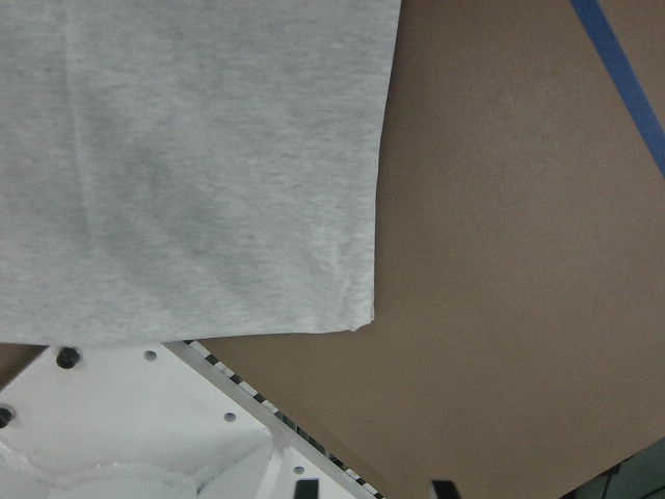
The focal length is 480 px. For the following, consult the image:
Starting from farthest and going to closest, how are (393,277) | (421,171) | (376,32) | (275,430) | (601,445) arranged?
(601,445) → (275,430) → (393,277) → (421,171) → (376,32)

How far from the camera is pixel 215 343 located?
274mm

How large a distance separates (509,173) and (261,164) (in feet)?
0.413

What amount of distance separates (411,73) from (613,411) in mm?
253

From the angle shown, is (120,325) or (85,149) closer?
(85,149)

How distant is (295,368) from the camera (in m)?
0.285

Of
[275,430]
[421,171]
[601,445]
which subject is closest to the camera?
[421,171]

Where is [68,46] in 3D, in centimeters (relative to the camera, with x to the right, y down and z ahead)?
(-11.4, -8.6, 20.5)

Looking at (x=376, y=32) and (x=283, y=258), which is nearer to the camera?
(x=376, y=32)

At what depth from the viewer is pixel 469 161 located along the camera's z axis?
0.243 metres

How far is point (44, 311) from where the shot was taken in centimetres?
23.9

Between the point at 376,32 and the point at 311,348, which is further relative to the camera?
the point at 311,348

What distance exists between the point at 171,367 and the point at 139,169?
112mm

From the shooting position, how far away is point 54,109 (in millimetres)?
214

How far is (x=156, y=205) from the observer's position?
0.759 feet

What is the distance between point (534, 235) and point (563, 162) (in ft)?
0.134

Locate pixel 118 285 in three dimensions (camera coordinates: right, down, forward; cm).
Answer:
(-10.8, 1.9, 24.1)

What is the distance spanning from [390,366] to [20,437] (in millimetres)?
221

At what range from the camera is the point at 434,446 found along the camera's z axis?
0.314 metres

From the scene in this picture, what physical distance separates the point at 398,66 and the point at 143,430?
24.7 cm

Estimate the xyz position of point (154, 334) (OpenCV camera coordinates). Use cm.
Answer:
(-9.3, 4.5, 25.0)

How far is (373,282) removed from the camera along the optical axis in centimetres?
26.5

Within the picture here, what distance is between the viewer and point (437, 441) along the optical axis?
1.024ft
